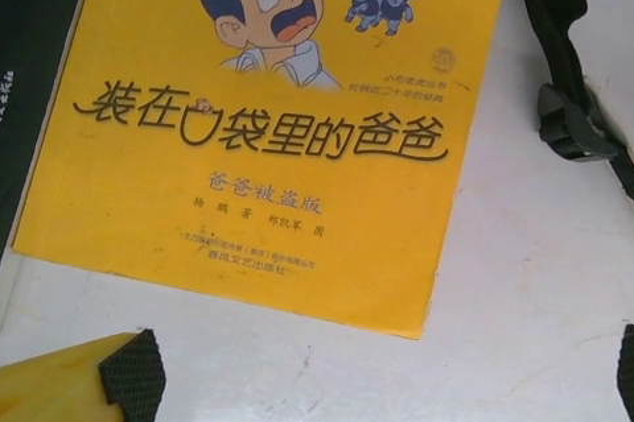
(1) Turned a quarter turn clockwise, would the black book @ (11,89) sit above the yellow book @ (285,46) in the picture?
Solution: Yes
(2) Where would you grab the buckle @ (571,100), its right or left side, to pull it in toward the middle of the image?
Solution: Left
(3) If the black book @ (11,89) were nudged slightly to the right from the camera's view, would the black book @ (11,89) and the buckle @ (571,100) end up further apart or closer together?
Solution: Closer together
